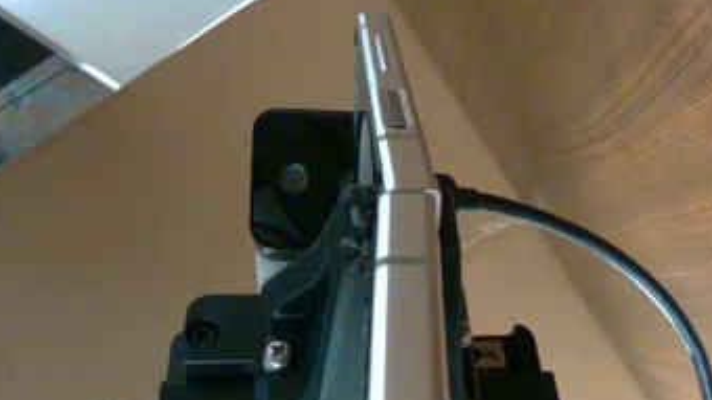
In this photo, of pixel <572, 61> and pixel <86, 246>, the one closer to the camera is pixel <572, 61>.
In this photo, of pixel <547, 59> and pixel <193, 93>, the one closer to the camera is pixel <547, 59>.
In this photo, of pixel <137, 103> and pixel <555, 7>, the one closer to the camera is pixel <555, 7>.
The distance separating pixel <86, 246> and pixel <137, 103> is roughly 196 millimetres.
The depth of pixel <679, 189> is 383 millimetres.
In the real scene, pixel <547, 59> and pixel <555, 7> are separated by 65 millimetres, point to point.
